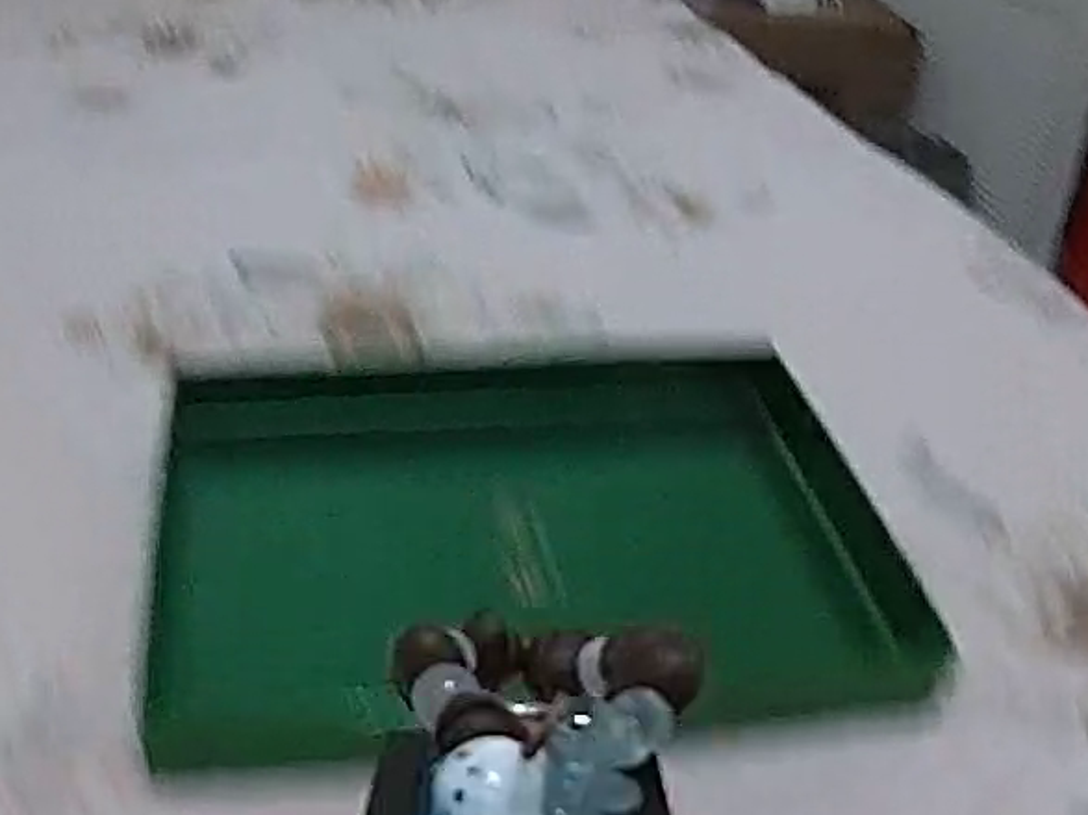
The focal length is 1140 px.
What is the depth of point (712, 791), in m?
0.386
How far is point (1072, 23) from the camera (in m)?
1.400
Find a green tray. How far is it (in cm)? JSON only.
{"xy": [332, 506], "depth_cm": 49.6}
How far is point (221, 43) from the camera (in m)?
1.027
